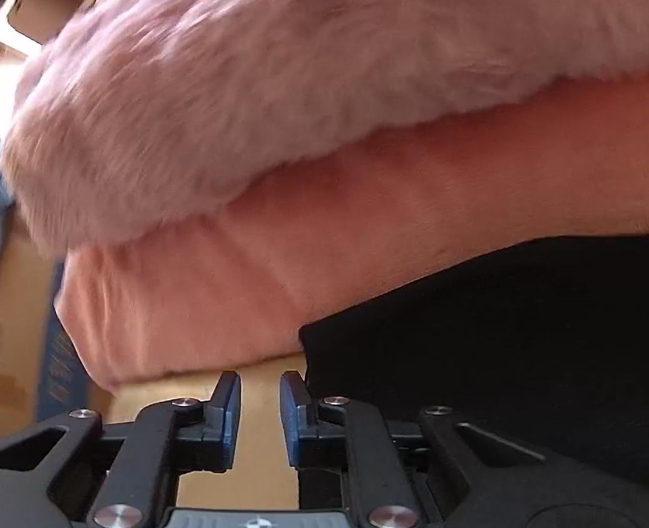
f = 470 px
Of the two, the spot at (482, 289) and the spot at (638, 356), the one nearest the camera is the spot at (638, 356).
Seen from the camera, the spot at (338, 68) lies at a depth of 0.153 m.
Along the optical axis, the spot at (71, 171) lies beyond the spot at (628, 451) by 0.075 m.
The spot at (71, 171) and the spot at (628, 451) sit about 0.290 m from each other.
